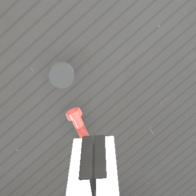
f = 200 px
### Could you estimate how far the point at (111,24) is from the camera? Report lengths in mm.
roughly 155 mm

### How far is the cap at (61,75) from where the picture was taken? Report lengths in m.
roughly 0.148 m

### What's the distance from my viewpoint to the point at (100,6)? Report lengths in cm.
roughly 15.0 cm

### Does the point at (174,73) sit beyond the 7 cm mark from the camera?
yes

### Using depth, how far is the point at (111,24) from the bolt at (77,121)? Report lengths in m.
roughly 0.080 m

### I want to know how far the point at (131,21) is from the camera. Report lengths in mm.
roughly 156 mm

